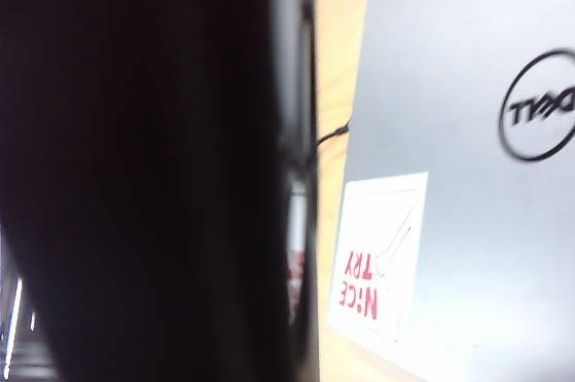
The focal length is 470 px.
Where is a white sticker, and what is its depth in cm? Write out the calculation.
Pixel: (371, 296)
Endpoints: (365, 345), (386, 178)
Size in pixels = sqrt((386 - 365)**2 + (345 - 178)**2) = 168 px
True size ~ 9.4 cm
Depth = focal length * true size / size in pixels = 470 * 9.4 / 168 = 26.3 cm
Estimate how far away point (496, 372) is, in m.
0.172
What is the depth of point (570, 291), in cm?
14.9
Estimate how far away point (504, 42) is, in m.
0.191
